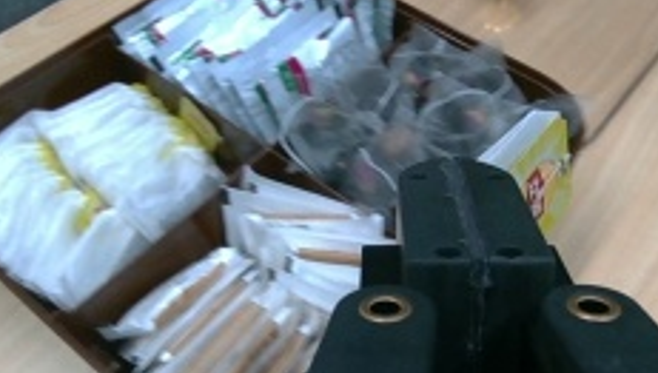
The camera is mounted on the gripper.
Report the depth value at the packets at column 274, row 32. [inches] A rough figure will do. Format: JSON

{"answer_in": 14}

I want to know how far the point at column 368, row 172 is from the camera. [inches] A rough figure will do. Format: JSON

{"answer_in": 12}

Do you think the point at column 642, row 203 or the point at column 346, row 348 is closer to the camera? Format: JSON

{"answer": "point at column 346, row 348"}

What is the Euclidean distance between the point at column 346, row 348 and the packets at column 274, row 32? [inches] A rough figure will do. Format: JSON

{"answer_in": 12}

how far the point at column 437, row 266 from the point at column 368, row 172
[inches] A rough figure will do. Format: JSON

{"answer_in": 8}

